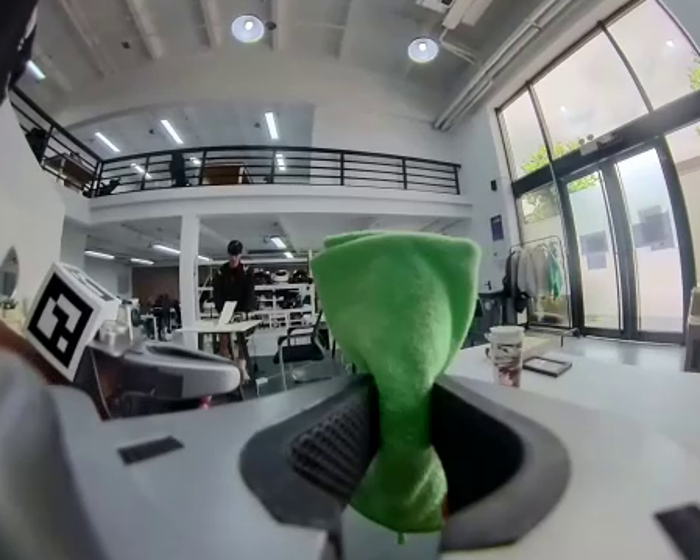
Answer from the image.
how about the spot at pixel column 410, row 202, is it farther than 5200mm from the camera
no
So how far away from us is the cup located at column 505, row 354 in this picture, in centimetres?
roughly 47.4cm
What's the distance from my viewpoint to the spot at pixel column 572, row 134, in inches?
roughly 80.0in
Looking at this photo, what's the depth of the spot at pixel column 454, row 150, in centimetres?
roughly 459.3cm
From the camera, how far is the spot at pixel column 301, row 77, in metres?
roughly 4.051m
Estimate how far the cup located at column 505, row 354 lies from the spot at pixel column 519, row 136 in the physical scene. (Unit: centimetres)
roughly 459.5cm
